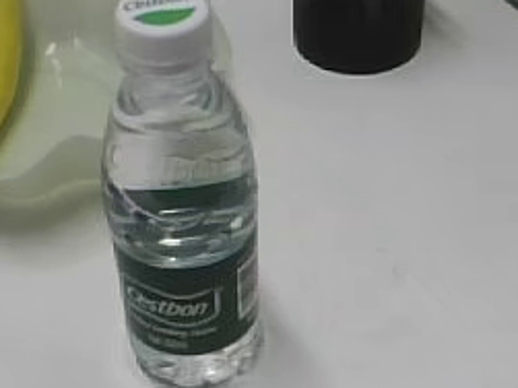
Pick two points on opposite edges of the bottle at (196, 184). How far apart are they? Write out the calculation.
Actual size ~ 5.5 cm
Opposite edges: (103, 188), (254, 182)
Apparent size = sqrt((254 - 103)**2 + (188 - 182)**2) = 151 px
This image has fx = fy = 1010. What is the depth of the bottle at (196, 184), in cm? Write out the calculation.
Depth = focal length * actual size / apparent size = 1010 * 5.5 / 151 = 36.8 cm
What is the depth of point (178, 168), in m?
0.353
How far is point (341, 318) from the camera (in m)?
0.464
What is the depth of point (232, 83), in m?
0.582
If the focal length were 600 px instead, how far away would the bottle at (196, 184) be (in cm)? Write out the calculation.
Depth = focal length * actual size / apparent size = 600 * 5.5 / 151 = 21.9 cm
